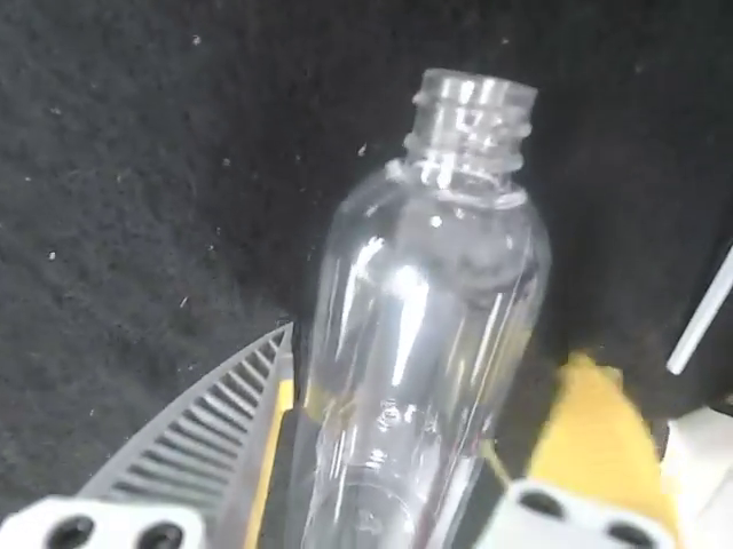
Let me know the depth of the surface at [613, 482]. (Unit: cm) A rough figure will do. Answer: About 8 centimetres from the camera.
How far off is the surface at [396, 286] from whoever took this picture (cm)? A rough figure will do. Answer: About 10 centimetres from the camera.
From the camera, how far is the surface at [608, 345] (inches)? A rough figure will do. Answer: It's roughly 5 inches from the lens.
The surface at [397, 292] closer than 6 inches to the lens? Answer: yes
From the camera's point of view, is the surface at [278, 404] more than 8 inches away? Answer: no
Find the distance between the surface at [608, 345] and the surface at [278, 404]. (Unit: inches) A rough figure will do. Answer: They're about 3 inches apart.
